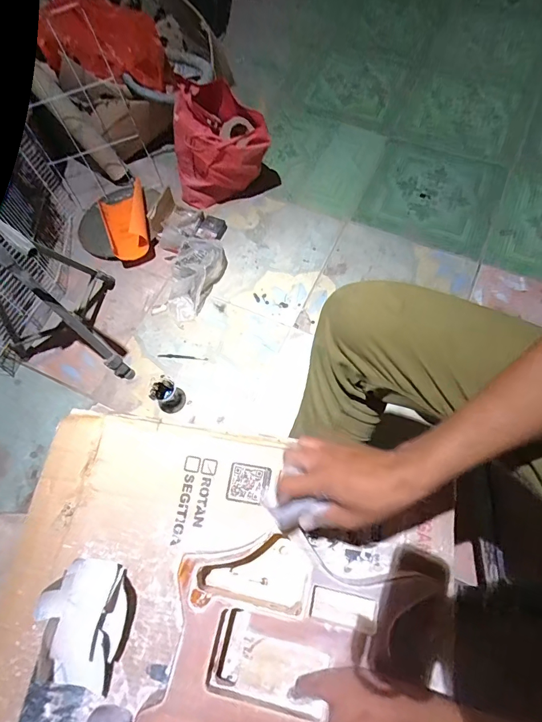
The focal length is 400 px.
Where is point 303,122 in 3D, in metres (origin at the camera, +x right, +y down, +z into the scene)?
(0.116, -0.854, 1.446)

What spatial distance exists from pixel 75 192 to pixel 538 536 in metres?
1.547

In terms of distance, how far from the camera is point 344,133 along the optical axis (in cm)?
139.3

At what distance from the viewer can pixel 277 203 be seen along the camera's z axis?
1294 mm

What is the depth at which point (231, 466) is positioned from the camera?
534mm

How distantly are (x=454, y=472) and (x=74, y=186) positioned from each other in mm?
1409

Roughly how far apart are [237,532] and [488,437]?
1.020ft

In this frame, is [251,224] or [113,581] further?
[251,224]

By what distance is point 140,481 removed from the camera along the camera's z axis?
20.64 inches

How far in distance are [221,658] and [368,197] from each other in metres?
1.160

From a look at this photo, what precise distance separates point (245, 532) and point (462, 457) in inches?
10.86

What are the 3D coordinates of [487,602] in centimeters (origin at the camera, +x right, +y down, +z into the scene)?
(42.9, 47.9, 79.9)

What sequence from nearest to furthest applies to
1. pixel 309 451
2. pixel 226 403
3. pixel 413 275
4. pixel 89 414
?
pixel 309 451 < pixel 89 414 < pixel 226 403 < pixel 413 275

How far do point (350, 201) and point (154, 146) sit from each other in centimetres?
64.6

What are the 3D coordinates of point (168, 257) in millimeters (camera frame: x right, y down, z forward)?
(-302, -305, 1190)

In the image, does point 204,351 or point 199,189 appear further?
point 199,189

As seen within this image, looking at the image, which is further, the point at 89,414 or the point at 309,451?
the point at 89,414

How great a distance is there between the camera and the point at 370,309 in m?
0.459

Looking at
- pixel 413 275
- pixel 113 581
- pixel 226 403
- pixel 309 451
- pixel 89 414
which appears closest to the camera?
pixel 309 451

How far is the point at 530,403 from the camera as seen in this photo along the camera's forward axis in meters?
0.344

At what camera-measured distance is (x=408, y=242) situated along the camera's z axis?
116.2 cm

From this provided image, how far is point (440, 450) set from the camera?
1.211ft

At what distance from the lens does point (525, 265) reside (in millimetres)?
1115
